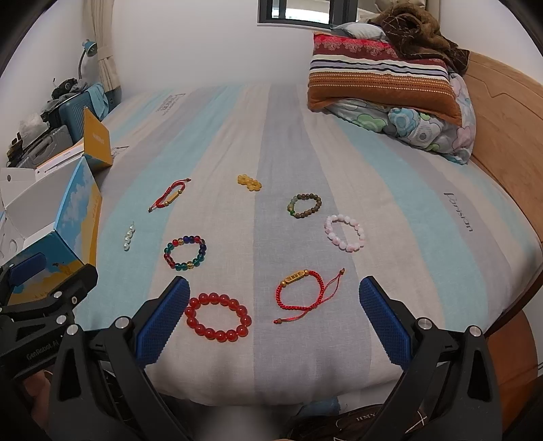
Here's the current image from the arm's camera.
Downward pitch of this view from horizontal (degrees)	47
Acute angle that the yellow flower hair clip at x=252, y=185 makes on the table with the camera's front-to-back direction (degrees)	49
